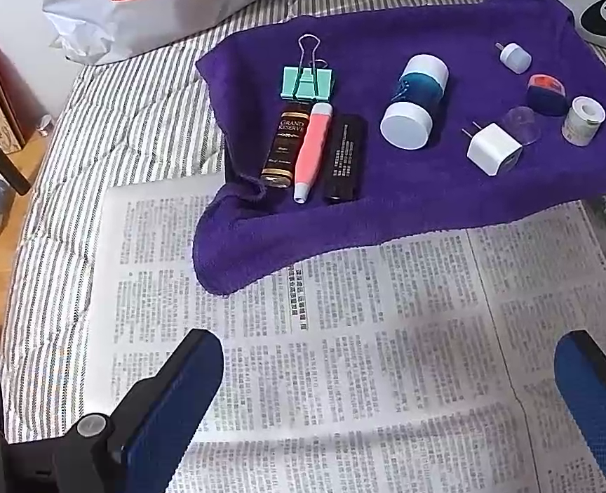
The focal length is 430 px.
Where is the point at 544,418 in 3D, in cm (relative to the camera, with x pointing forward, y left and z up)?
(20.4, -13.2, -10.2)

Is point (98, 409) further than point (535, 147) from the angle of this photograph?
No

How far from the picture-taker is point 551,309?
240 mm

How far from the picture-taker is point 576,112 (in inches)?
10.68

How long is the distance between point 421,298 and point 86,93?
396mm

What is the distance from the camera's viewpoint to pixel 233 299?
27.8 cm

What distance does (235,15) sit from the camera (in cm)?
43.2

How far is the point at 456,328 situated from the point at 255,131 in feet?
0.679

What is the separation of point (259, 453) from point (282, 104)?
0.264 meters

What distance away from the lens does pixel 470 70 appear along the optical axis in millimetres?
342

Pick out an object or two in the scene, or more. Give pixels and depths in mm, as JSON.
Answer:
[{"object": "brown tube", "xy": [283, 144], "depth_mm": 313}, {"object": "newspaper", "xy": [382, 394], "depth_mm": 233}, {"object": "green binder clip", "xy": [309, 76], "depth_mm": 335}, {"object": "white charger", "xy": [492, 149], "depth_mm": 269}, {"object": "small white plug", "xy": [513, 56], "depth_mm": 323}, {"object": "purple towel", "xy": [397, 211], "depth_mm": 255}]

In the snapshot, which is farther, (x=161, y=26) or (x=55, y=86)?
(x=55, y=86)

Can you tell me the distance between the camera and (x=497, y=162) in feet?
0.880

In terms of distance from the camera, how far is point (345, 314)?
10.35 inches

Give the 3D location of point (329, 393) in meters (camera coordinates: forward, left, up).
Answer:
(0.239, -0.013, -0.085)

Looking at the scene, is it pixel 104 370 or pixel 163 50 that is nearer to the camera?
pixel 104 370

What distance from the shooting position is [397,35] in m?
0.358

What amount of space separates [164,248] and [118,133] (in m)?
0.145
